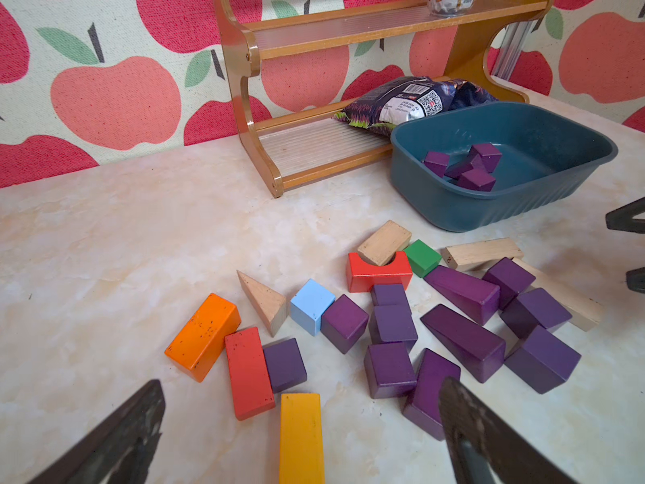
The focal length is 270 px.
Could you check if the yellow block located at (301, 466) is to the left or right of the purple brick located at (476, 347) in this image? left
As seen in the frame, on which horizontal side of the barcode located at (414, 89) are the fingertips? left
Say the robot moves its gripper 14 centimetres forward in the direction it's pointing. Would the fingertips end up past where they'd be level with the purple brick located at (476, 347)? yes
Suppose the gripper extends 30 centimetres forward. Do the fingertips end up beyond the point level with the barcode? no
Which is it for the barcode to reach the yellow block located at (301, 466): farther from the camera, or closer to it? closer
